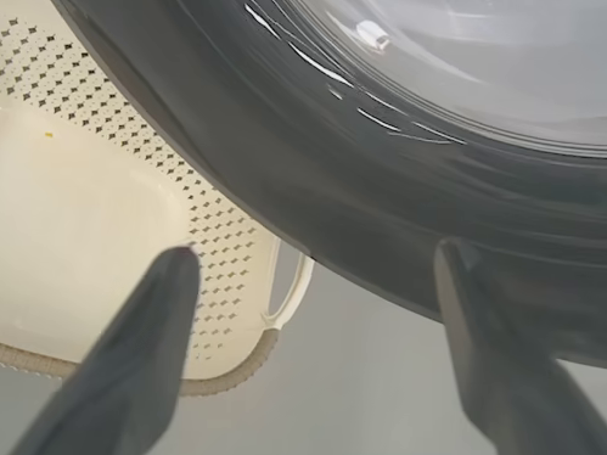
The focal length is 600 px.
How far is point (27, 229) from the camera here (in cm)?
48.5

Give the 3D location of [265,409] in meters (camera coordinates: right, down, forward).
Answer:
(-0.034, 0.169, 0.586)

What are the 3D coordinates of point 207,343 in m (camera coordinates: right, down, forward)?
(-0.071, 0.086, 0.466)

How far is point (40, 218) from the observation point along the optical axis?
49.2 centimetres

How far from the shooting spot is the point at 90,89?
1.490 ft

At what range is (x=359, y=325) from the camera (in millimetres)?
686

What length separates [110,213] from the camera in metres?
0.530

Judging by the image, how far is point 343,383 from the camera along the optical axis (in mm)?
656

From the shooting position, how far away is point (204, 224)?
1.769ft

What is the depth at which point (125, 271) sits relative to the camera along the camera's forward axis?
0.527 meters

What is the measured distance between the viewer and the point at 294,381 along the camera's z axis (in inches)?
24.24

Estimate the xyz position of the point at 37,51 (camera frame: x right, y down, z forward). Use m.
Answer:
(-0.185, -0.122, 0.413)
